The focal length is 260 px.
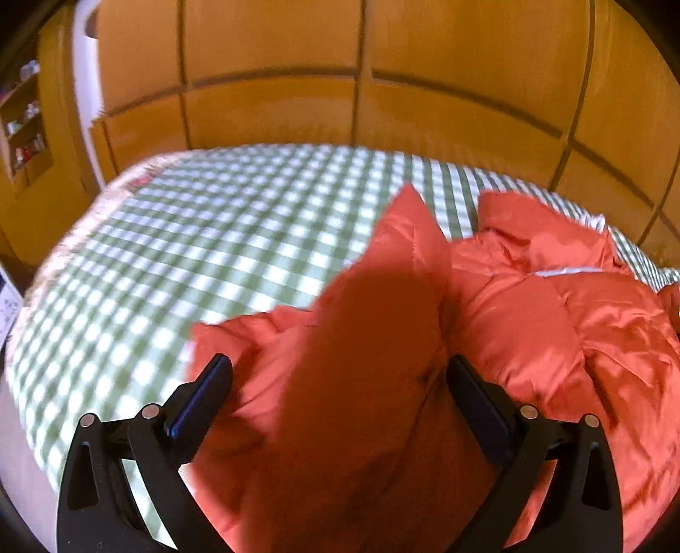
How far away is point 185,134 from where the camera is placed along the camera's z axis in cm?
43.7

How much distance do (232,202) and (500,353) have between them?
30.6cm

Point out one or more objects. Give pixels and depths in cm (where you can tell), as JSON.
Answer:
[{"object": "rumpled red garment", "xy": [510, 323]}, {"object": "green-checked bed", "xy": [221, 238], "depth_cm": 24.2}]

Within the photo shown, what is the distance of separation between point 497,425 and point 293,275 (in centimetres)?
18.3

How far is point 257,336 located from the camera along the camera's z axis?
0.448 ft

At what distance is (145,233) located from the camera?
0.24 meters

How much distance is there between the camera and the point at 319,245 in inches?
9.35

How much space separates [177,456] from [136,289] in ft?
0.66

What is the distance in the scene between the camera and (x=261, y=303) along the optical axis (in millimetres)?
195

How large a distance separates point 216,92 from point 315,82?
0.20 meters

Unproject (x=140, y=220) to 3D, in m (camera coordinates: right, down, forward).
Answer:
(-0.260, -0.084, 0.256)

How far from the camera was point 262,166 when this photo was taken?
1.146ft

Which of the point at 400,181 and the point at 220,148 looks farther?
the point at 220,148

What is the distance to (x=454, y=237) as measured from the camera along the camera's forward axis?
24.5cm

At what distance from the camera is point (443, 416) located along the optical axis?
0.09 metres

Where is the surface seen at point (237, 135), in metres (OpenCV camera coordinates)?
(-0.212, -0.304, 0.439)

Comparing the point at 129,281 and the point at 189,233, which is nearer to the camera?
the point at 129,281

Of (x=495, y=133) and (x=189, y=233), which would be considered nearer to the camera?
(x=189, y=233)
